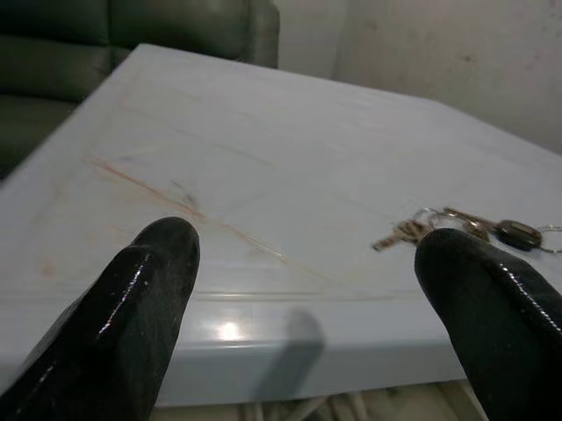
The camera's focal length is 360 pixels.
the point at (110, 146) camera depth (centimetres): 29
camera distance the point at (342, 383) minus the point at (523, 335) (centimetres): 11
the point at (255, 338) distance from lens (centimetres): 16
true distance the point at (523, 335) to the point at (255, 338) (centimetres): 12
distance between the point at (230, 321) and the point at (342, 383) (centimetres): 6
